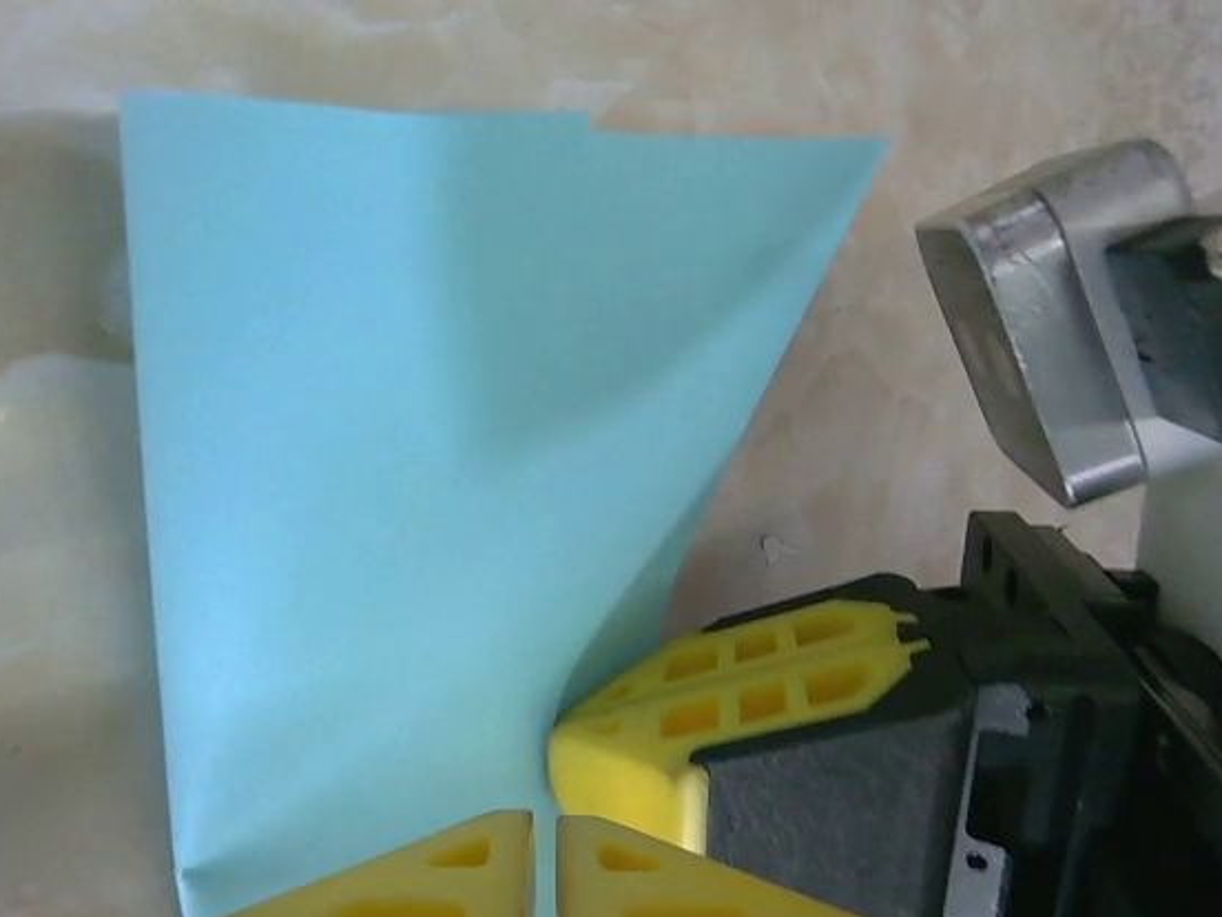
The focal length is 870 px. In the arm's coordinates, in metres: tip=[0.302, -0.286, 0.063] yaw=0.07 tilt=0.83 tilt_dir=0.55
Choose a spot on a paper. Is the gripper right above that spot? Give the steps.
Paper: pixel (457, 355)
Going straight down, the gripper lands at: (327, 749)
Offset right in the image ≈ 0.022 m
Offset up in the image ≈ 0.058 m
Image right, in the arm's axes = (cos(yaw), sin(yaw)) = (cos(0.07), sin(0.07)) = (0.998, 0.070)
Image up, in the arm's axes = (-sin(yaw), cos(yaw)) = (-0.070, 0.998)
Move = offset right × image right + offset up × image up = 0.022 × (0.998, 0.070) + 0.058 × (-0.070, 0.998) = (0.018, 0.059) m
Target = tip + move = (0.302, -0.286) + (0.018, 0.059) = (0.320, -0.227) m
Length of the move = √(0.018² + 0.059²) = 0.062 m
Lined up (within 0.02 m)? 0.062 ≥ 0.02, so no
